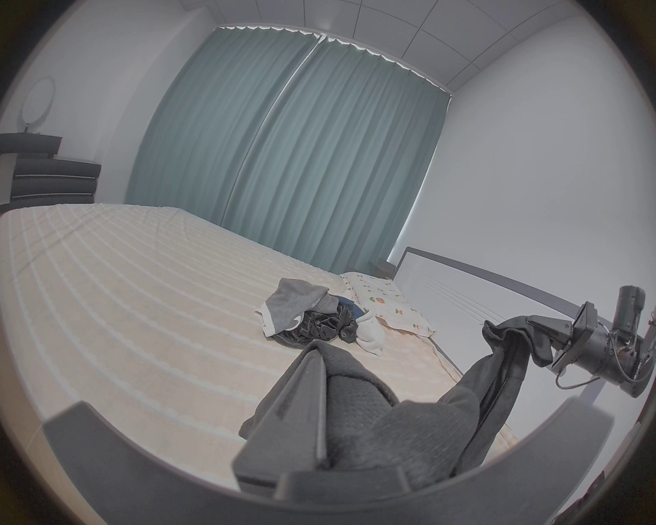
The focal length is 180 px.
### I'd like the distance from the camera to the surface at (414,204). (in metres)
1.62 m

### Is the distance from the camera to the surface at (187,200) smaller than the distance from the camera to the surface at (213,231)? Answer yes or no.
No

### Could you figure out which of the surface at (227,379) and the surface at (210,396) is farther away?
The surface at (227,379)

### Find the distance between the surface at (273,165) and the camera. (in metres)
1.53 m

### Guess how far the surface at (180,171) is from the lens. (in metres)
1.46 m

